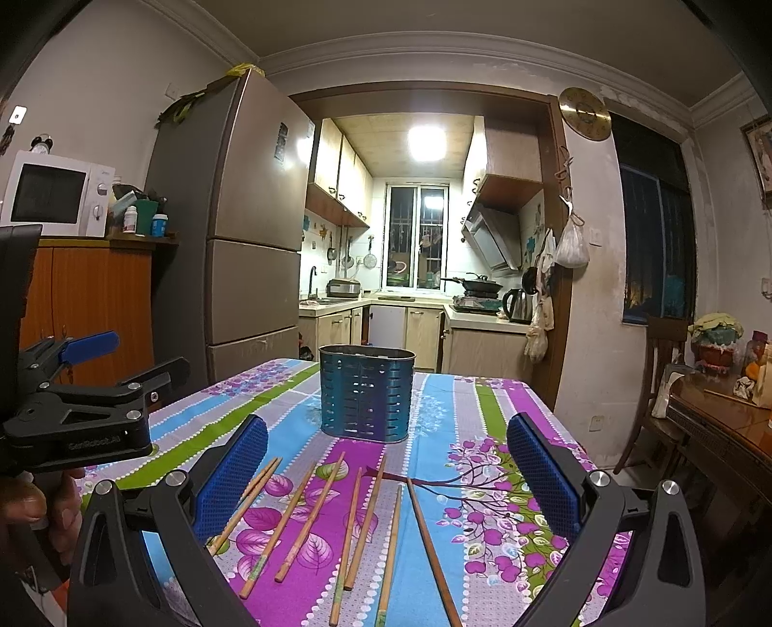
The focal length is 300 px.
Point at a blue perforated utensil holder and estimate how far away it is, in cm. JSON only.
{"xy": [365, 382], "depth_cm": 43.7}
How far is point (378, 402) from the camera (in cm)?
43.9
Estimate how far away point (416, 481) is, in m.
0.35
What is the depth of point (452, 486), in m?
0.33
